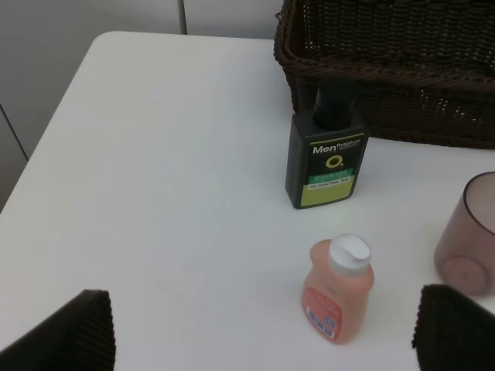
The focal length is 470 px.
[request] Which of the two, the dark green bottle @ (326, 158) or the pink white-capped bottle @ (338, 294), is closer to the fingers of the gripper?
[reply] the pink white-capped bottle
